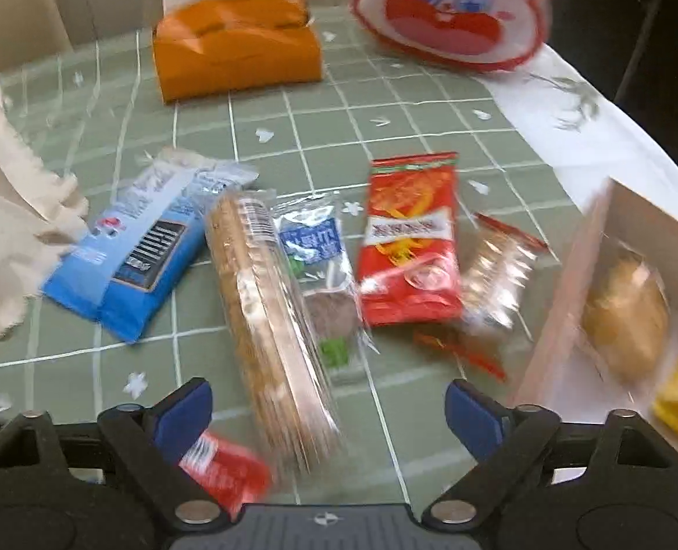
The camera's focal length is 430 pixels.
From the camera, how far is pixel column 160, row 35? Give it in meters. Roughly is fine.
0.32
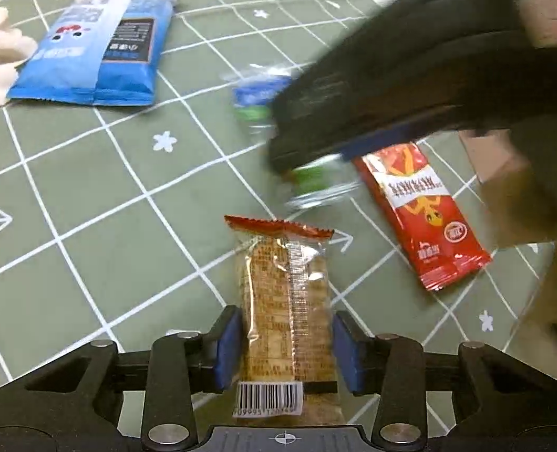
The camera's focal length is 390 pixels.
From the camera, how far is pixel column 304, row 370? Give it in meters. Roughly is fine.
0.13
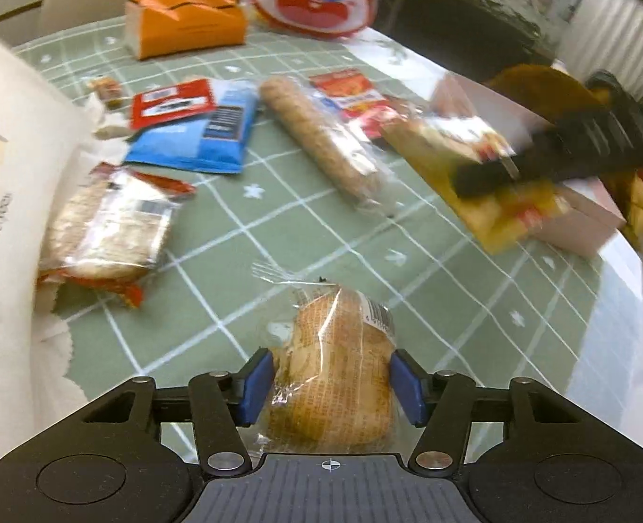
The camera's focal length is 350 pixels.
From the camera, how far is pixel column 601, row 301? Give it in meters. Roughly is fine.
0.29
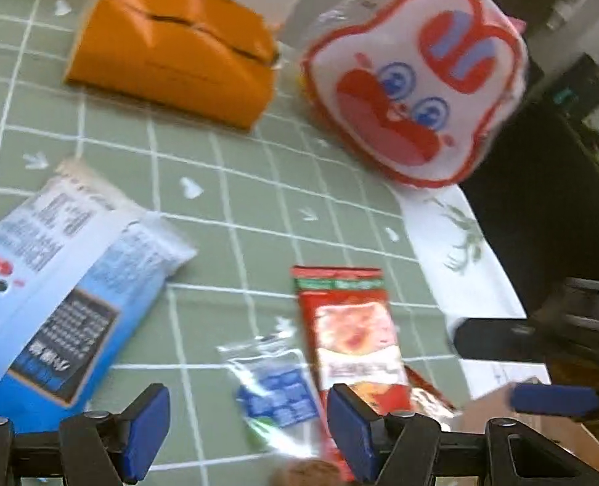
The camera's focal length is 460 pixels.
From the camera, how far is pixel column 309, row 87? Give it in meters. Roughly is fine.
0.42
